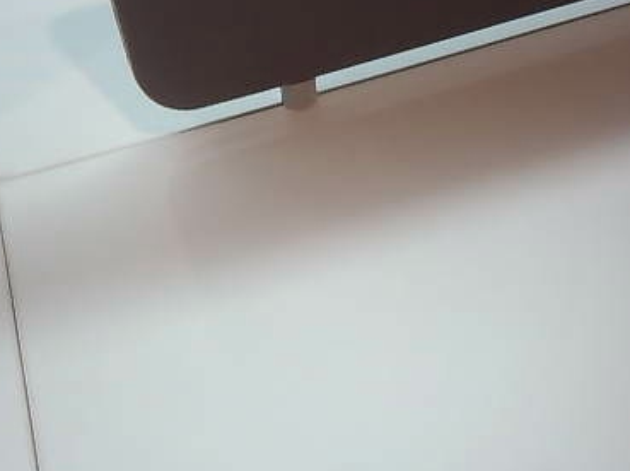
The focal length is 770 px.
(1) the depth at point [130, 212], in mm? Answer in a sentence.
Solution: That's 453 millimetres.
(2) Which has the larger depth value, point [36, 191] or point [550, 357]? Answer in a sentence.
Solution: It would be point [36, 191].
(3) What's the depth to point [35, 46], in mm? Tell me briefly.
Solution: About 588 millimetres.
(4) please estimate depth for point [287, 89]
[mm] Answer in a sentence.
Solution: That's 508 millimetres.
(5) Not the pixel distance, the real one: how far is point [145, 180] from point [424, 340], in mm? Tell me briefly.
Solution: 203 millimetres or so.
